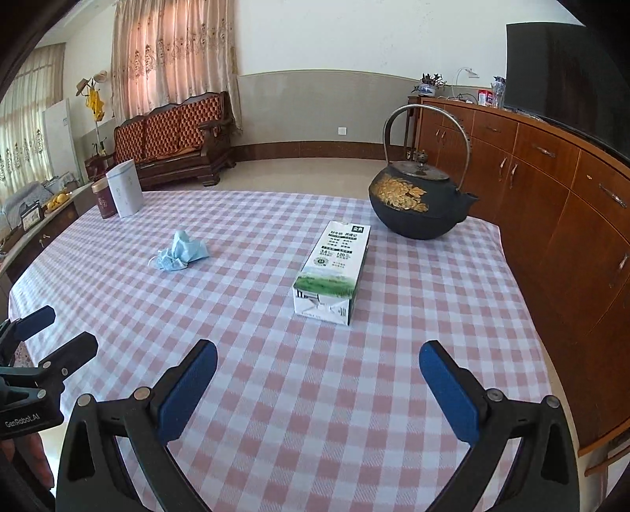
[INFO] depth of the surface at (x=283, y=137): 220 centimetres
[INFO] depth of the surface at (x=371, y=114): 202 centimetres
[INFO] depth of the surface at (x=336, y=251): 25 centimetres
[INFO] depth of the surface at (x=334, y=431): 15 centimetres
